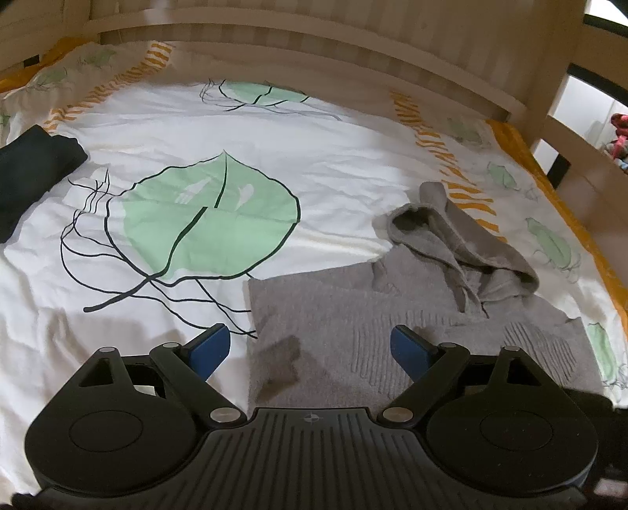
Operator: From the camera, how far is pixel (501, 452)? (in cm) Round it.
Robot: 4 cm
Operator: From the camera, how far is pixel (245, 176)? (in cm) Round it.
Robot: 40 cm
Operator: From the camera, how far is pixel (215, 257)? (in cm) Round it.
Robot: 27 cm
Operator: From the camera, how far is pixel (143, 71)? (in cm) Round it.
Robot: 65 cm
Operator: From the camera, how far is pixel (387, 222)? (in cm) Round it.
Robot: 34 cm
Operator: From the camera, how far is pixel (203, 132)? (in cm) Round it.
Robot: 43 cm
Operator: Depth of pixel (188, 263) from the viewer? (in cm) Round it.
Robot: 26 cm
